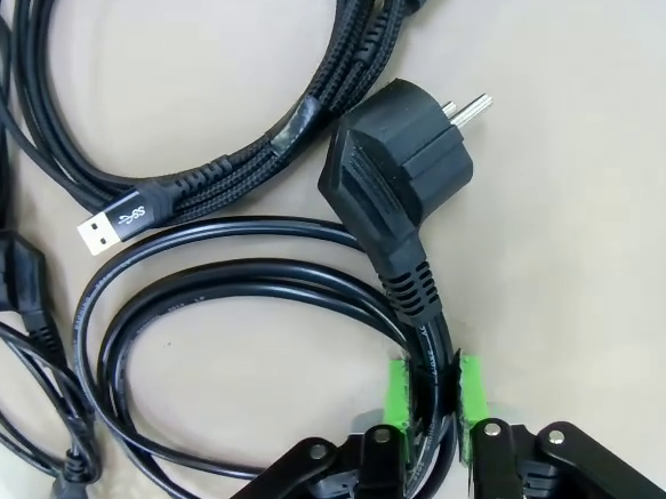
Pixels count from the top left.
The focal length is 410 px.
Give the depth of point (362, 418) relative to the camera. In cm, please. Point (362, 418) sits about 16 cm away.
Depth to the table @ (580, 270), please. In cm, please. 14 cm from the camera.
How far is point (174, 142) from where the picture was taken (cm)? 14 cm, roughly.
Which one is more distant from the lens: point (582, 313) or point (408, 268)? Point (582, 313), it's more distant.
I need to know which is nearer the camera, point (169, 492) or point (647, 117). Point (647, 117) is nearer.
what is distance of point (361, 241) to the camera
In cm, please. The camera is 12 cm from point (361, 241).
